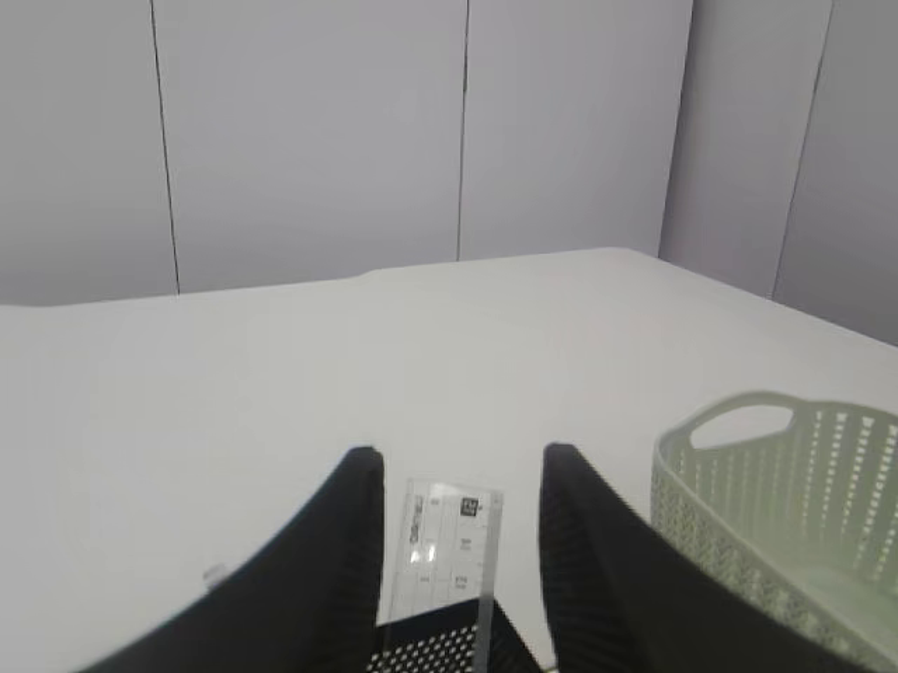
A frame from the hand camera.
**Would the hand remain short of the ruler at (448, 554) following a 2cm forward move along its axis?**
yes

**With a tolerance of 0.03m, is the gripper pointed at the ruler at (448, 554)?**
no

